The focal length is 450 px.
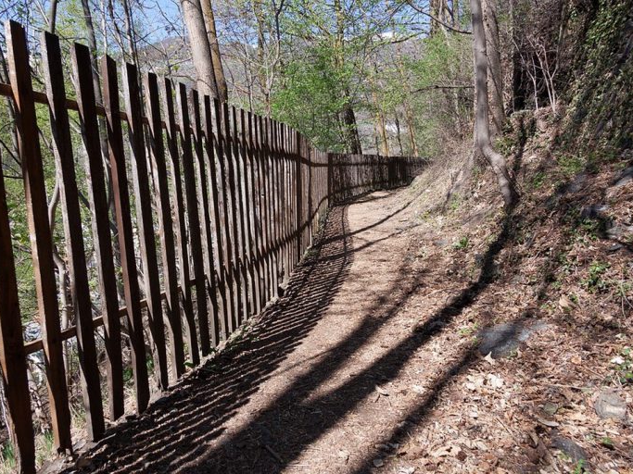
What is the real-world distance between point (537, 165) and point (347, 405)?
4.91 meters

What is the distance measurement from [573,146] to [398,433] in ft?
16.0

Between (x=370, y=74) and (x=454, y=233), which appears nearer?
(x=454, y=233)

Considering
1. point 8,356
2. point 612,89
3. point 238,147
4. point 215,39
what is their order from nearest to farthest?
point 8,356
point 238,147
point 612,89
point 215,39

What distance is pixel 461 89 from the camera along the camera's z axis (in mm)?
12912

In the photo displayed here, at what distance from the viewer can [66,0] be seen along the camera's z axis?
28.2 ft

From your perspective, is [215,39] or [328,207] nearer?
[215,39]

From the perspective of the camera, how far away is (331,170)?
1467cm

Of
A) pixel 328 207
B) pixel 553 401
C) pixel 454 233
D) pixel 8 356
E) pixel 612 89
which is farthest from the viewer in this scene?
pixel 328 207

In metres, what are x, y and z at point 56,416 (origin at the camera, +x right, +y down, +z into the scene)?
(-1.28, 0.89, 2.21)

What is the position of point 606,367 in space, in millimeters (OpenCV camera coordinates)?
(1895, 850, 2944)

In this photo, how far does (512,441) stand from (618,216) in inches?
100

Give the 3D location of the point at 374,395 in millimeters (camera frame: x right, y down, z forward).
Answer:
(423, 1151, 3254)

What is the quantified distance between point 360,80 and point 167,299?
2134 cm

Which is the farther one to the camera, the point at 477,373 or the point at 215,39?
the point at 215,39

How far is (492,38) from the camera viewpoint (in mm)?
7801

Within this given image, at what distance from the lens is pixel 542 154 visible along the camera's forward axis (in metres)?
6.60

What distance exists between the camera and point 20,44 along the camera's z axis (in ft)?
6.57

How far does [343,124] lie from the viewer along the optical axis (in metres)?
23.6

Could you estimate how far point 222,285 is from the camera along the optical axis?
4.05m

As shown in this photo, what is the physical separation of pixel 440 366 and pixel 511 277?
159 cm

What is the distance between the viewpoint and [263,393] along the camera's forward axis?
3.32m

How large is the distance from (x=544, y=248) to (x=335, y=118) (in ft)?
64.4
